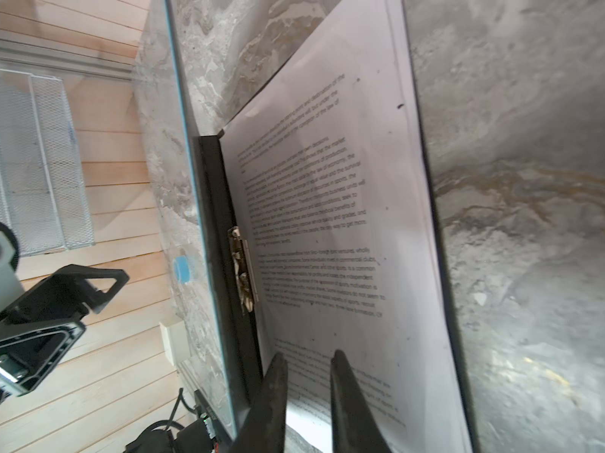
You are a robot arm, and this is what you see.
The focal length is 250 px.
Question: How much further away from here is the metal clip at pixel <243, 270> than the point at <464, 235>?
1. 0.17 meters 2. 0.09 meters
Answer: 1

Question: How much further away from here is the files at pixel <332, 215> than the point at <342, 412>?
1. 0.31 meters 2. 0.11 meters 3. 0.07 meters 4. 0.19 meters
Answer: 2

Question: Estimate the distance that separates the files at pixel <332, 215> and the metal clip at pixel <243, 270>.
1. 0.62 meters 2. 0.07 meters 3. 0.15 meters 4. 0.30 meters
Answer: 3

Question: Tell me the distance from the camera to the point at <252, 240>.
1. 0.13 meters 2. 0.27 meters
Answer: 2

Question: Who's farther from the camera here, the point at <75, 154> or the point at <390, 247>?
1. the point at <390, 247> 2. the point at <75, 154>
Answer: 2

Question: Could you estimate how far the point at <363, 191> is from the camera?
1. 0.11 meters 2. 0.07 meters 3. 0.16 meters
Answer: 3

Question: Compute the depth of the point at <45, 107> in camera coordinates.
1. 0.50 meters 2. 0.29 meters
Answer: 1

